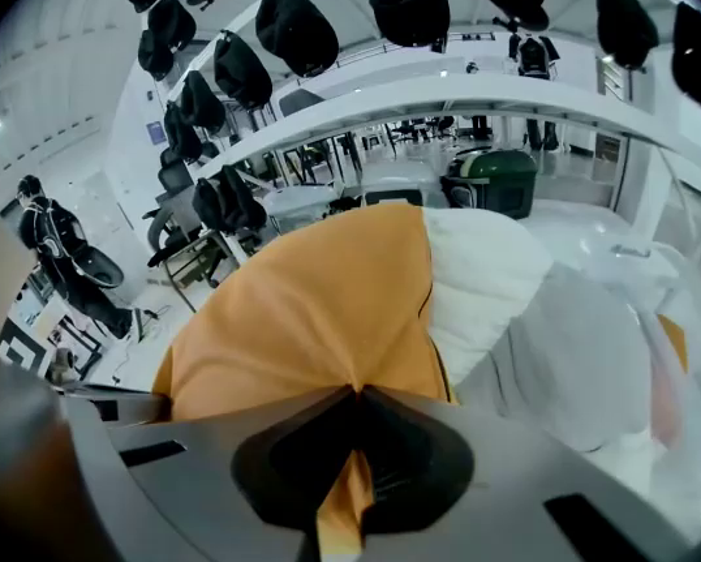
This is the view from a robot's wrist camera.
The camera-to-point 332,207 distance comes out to 104 cm.
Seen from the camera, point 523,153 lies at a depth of 50 cm.
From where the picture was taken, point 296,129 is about 44 cm away.
